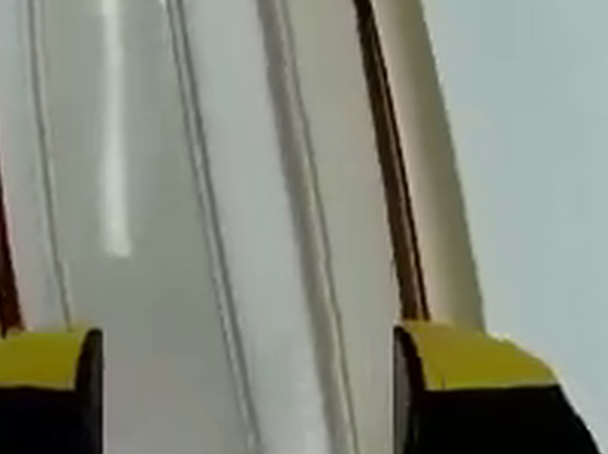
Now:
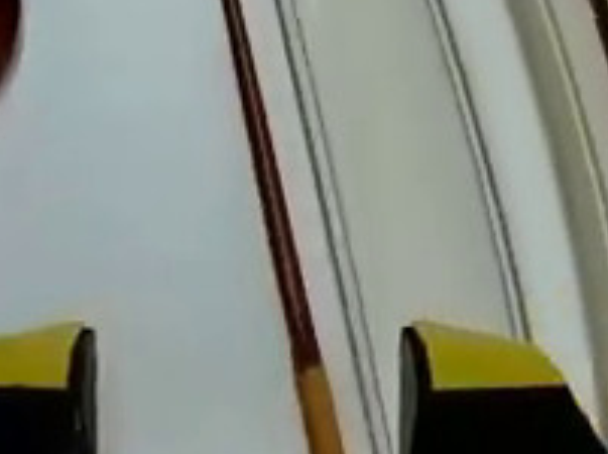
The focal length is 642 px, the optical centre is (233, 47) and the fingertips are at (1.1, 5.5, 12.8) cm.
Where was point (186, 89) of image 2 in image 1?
out of view
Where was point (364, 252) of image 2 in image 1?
[76, 236]
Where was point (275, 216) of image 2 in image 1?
out of view
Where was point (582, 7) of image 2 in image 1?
[343, 7]
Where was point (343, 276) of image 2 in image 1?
[52, 256]
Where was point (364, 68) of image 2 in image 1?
[94, 53]
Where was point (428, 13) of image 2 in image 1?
[164, 4]
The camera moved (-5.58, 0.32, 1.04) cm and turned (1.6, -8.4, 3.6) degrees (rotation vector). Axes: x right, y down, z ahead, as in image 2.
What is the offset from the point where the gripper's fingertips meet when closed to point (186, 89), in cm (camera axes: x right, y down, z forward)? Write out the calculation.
Match in image 1: out of view, so can't triangulate
Depth: about 19.7 cm
Right of the camera = (x - centre x) * depth / focal length = (186 - 233) * 19.7 / 642 = -1.4 cm
Down from the camera = (y - centre y) * depth / focal length = (89 - 47) * 19.7 / 642 = 1.3 cm
Offset = (right, down, depth) - fingertips = (-1.4, 1.3, 19.7) - (1.1, 5.5, 12.8) = (-2.5, -4.2, 6.9) cm
Would closing now pinch that exact spot? no
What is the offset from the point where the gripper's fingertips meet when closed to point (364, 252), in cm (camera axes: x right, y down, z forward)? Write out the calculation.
Match in image 1: (76, 236)
Lens distortion: too large to triangulate
Depth: about 17.9 cm
Right of the camera: about 3.9 cm
Down from the camera: about 6.0 cm
Offset = (right, down, depth) - fingertips = (3.9, 6.0, 17.9) - (1.1, 5.5, 12.8) = (2.8, 0.5, 5.1) cm
Would closing now pinch that exact spot? no
